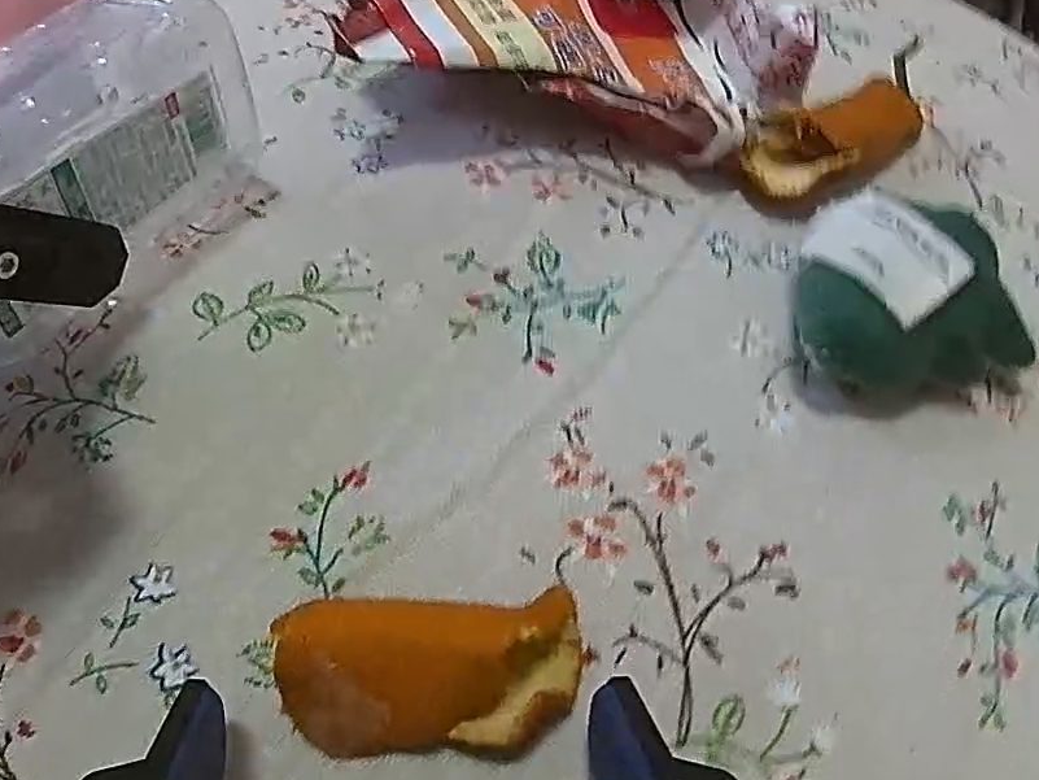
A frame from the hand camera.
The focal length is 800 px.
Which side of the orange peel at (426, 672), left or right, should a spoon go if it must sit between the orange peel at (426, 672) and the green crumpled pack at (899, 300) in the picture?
right

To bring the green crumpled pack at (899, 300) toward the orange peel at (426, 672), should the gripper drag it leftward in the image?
yes

